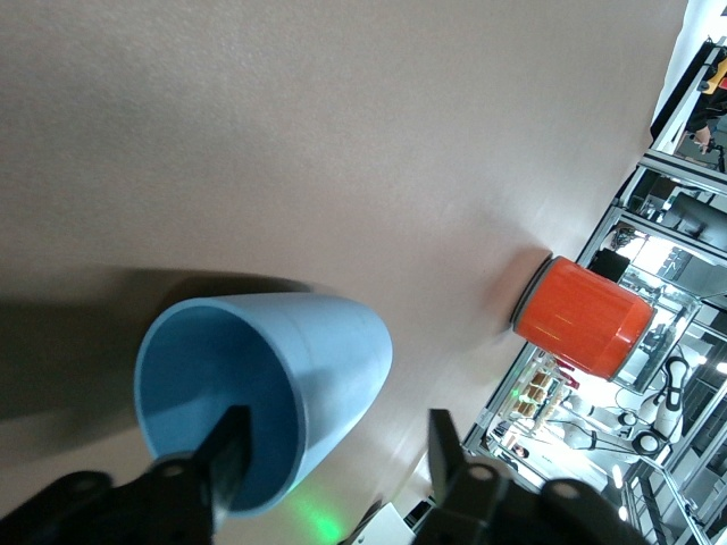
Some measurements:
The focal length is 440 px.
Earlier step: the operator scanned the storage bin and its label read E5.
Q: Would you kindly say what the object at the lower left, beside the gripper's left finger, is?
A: It is a light blue cup.
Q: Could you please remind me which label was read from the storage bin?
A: E5
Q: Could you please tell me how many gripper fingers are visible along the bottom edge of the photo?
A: There are two gripper fingers visible.
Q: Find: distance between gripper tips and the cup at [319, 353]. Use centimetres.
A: approx. 3.7 cm
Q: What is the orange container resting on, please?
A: The beige tabletop.
